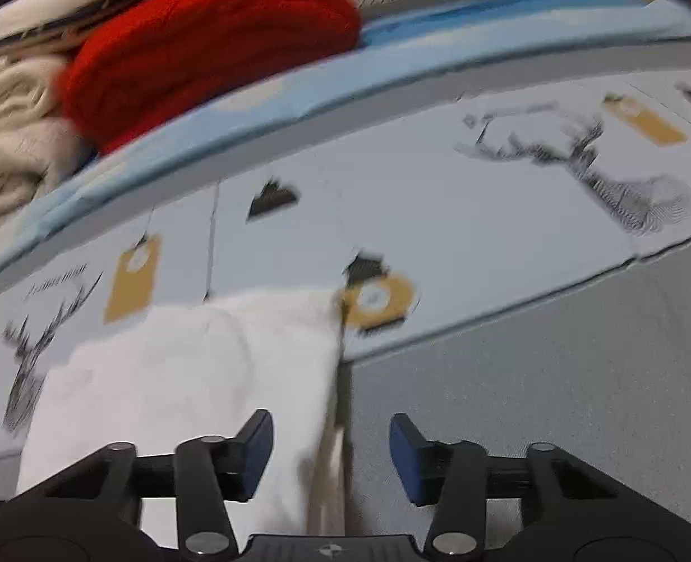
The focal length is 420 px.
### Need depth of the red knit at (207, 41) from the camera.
0.612 m

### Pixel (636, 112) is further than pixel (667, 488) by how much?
0.239 m

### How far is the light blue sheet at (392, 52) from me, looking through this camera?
0.614 m

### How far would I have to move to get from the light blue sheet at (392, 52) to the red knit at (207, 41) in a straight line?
0.313 m

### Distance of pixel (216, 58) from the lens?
0.645 m

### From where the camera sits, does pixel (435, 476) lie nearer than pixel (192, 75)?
yes

